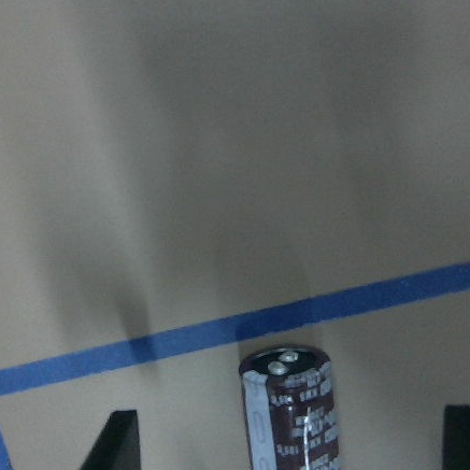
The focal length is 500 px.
Prompt: I need the distance from the fingertips to the capacitor. Use a full sentence.
Response: The gap between the jaw tips and the capacitor is about 9 mm.

